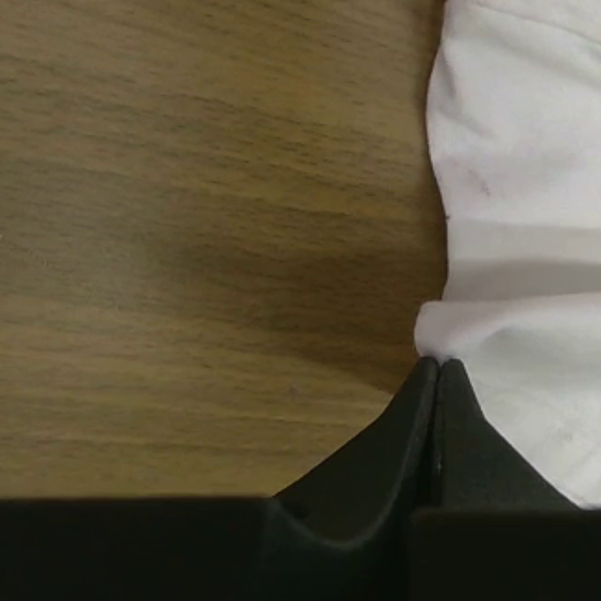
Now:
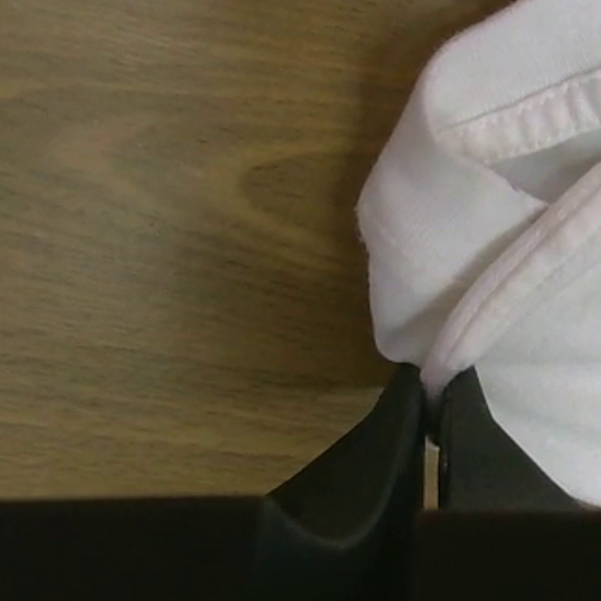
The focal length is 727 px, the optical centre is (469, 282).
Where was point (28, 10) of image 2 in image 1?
out of view
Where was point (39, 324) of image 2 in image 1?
[129, 70]
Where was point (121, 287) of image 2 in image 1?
[199, 36]
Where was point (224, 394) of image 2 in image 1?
[288, 147]
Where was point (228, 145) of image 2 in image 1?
out of view
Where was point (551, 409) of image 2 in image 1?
[574, 163]
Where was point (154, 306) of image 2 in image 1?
[227, 55]
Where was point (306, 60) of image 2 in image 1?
out of view
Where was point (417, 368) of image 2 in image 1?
on the gripper
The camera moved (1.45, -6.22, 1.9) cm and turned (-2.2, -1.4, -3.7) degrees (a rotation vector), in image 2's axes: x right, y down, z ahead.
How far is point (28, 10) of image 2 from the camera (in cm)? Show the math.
In image 1: out of view, so can't triangulate
Depth ≈ 11.2 cm
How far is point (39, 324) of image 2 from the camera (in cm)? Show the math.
In image 1: (129, 70)
Lens distortion: small
With the camera's turn undone = (129, 70) rotated by (2.2, 1.4, 3.7) degrees = (162, 21)
Shift in y = 21 − 324 = -303 px
Pixels from centre = 21 − 282 = -261 px
Depth = (focal length × move down − pixels from centre × move ahead) / shift = (727 × (-6.22) − (-261) × 1.9) / (-303) = (-4521.94 − (-495.9)) / (-303) = -4026.04 / (-303) = 13.3 cm
